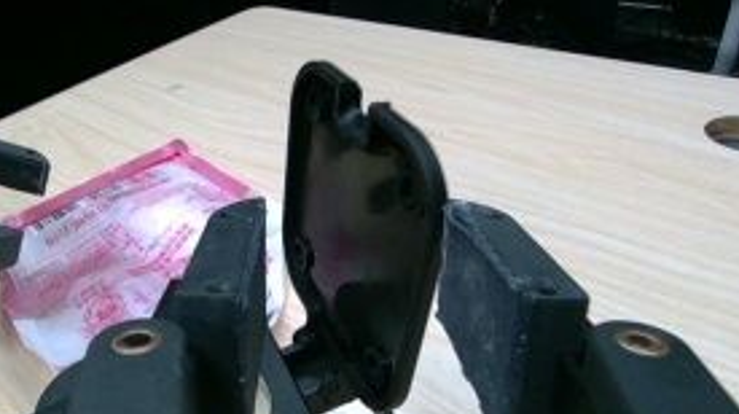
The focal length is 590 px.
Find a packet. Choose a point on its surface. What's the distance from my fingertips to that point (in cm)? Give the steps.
Where the fingertips would meet: at (351, 243), depth ≈ 11.2 cm
Packet: at (111, 235), depth ≈ 33.2 cm
Forward = object depth − fingertip depth = 33.2 − 11.2 = 22.0 cm
Right of the fingertips ≈ -11.9 cm
Down from the fingertips ≈ 0.8 cm
Distance = √(forward² + right² + down²) = √(22.0² + (-11.9)² + 0.8²) = 25.0 cm
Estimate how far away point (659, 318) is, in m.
0.268
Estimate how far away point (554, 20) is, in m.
1.811
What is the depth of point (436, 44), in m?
0.568
